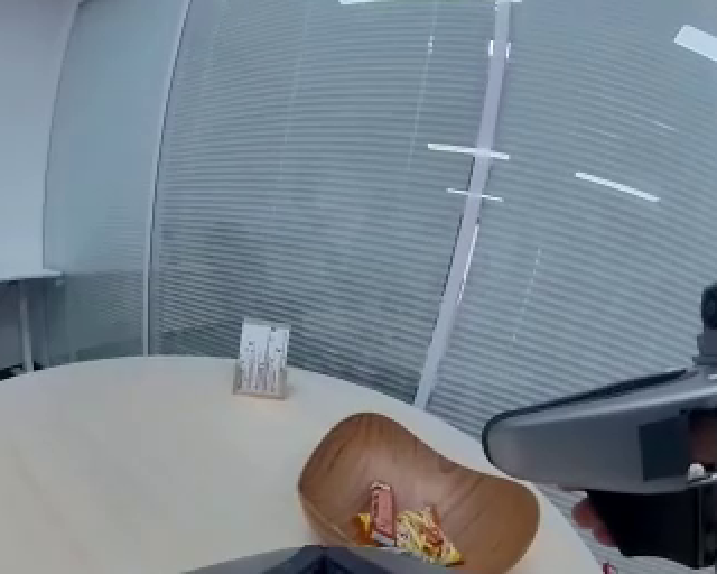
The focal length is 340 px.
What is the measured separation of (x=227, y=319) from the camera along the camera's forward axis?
1.070 metres

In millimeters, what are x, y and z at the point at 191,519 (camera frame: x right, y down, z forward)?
(-168, 226, 259)

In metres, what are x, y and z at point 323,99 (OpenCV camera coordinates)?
(-0.087, -0.531, 0.949)

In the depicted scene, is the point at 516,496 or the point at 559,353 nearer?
the point at 516,496

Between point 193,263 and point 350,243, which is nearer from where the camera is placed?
point 350,243

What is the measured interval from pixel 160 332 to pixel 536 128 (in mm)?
1361

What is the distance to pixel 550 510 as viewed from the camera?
398 millimetres

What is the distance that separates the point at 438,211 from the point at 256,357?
0.551m

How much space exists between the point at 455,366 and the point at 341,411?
1.144 ft

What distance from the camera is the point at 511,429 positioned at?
4.74 inches

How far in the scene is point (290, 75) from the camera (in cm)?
98.5

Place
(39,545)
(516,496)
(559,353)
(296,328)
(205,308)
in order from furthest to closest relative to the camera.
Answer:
1. (205,308)
2. (296,328)
3. (559,353)
4. (516,496)
5. (39,545)

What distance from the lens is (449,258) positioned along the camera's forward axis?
839mm

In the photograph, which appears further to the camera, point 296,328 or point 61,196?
point 61,196

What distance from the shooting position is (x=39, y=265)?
1.511 m

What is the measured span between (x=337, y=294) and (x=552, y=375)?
58.1 cm

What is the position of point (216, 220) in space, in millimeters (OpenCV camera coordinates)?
(-456, -232, 1079)

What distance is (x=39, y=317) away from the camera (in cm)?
151.4

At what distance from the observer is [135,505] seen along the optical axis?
0.831 ft

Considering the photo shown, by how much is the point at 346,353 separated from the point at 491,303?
0.402m

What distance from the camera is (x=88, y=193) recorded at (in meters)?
1.341

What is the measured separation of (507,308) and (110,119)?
1700 millimetres

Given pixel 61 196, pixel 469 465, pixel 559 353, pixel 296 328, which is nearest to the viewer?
pixel 469 465
